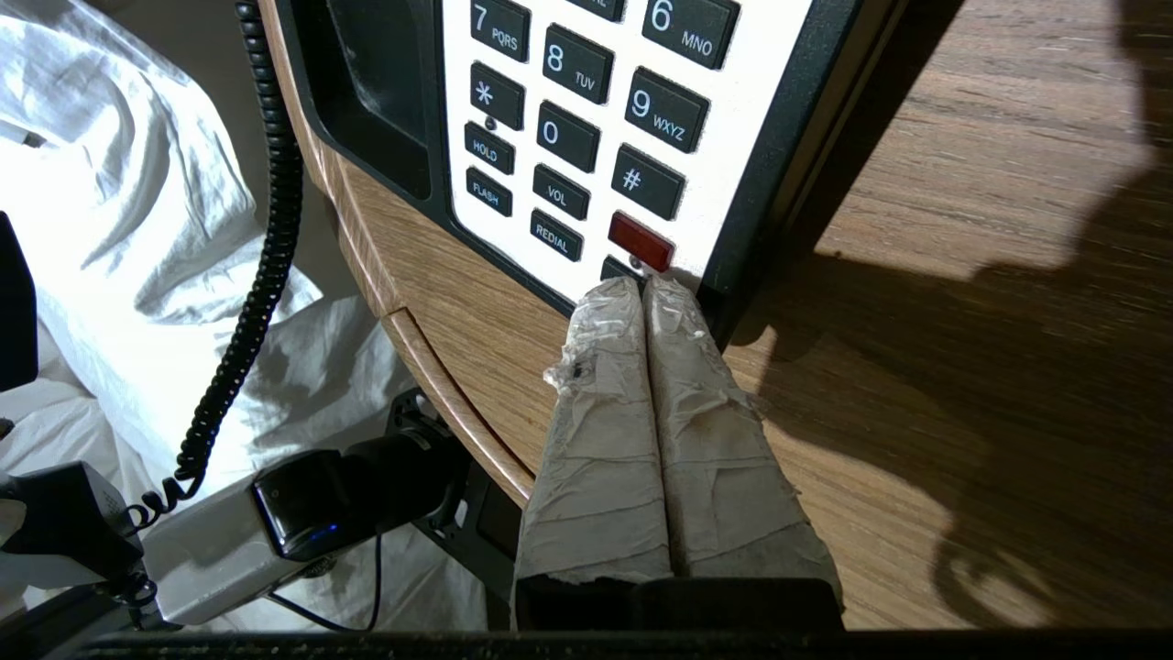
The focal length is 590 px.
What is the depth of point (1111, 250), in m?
0.096
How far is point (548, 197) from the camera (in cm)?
12.1
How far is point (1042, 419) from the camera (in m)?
0.114
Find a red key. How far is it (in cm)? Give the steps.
Position in the image: (641, 240)
Edge pixels: (610, 223), (671, 261)
Apparent span = √((671 − 610)² + (261 − 223)²) = 72 px
True span ≈ 1.4 cm
Depth = focal length × true span / apparent span = 590 × 1.4 / 72 = 11.5 cm
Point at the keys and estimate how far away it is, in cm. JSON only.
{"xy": [568, 138], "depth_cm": 10.9}
